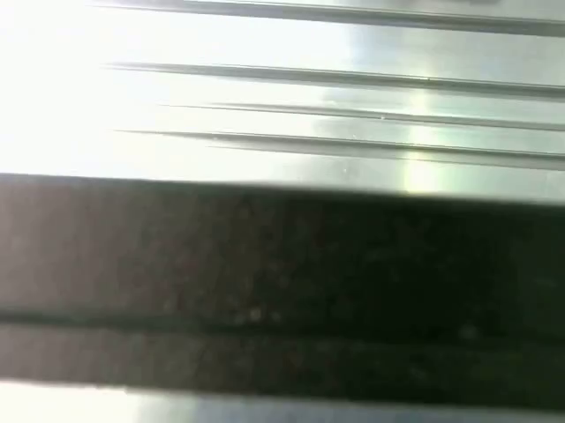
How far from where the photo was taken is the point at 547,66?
19.1 cm

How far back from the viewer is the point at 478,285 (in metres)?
0.170

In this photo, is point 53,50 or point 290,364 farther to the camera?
point 53,50

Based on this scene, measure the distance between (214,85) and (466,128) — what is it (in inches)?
5.55

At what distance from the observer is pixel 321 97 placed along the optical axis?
192 mm

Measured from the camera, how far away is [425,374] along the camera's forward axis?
165 millimetres

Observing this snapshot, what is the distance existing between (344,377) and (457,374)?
0.179 feet

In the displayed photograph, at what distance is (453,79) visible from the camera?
0.191 metres

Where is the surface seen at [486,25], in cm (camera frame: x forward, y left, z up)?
(19.3, -11.5, 10.7)

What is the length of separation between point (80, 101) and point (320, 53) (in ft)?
0.446

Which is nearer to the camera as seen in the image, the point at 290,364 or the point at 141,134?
the point at 290,364

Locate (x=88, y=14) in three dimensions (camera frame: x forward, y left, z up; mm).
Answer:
(194, 108, 114)

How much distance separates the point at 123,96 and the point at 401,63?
0.509 ft

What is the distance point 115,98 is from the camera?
0.193m

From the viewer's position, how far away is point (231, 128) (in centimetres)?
19.2

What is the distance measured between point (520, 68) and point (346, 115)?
100 mm

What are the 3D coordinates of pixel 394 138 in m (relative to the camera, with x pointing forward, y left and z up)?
(0.190, -0.061, 0.042)

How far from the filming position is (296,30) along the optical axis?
0.193m

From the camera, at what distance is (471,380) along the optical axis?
165mm

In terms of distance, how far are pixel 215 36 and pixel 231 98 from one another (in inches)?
1.40

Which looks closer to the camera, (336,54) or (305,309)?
(305,309)
